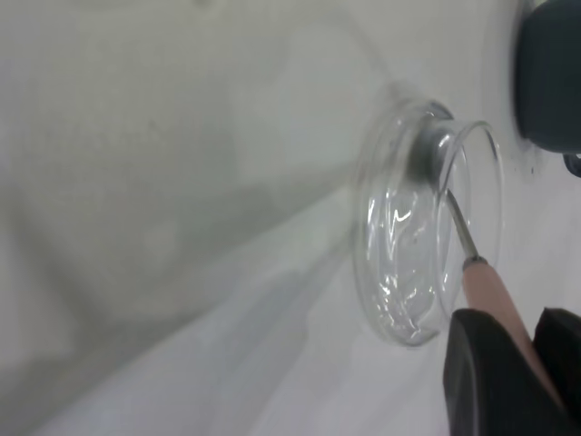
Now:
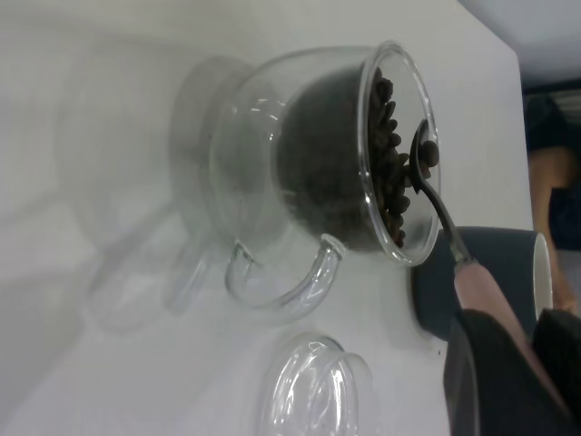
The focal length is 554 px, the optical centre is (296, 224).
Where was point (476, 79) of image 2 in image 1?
out of view
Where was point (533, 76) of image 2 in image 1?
out of view
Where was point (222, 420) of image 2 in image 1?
[291, 206]
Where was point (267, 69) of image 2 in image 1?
out of view
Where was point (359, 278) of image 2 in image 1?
[463, 41]
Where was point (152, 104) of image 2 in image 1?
out of view
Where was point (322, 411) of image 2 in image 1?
[418, 216]
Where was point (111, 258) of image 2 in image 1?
out of view
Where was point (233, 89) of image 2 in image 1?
out of view
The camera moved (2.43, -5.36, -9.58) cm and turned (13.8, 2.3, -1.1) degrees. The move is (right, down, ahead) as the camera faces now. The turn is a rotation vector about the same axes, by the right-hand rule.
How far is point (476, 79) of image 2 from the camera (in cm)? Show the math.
Same point in image 1: out of view, so can't triangulate
Estimated depth ≈ 65.6 cm
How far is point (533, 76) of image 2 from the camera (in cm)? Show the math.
Same point in image 1: out of view, so can't triangulate
Estimated depth ≈ 107.1 cm
